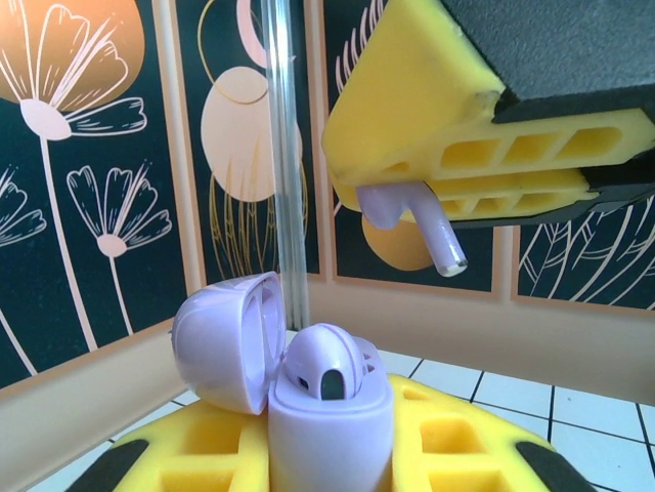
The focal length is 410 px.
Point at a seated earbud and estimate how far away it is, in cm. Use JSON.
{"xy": [324, 369], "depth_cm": 6.0}
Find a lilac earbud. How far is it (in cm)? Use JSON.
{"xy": [441, 234], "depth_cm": 8.8}
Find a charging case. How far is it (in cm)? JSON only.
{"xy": [330, 431], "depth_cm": 5.5}
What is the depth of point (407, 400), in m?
0.072
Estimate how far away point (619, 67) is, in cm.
6.4
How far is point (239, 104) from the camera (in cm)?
74.8
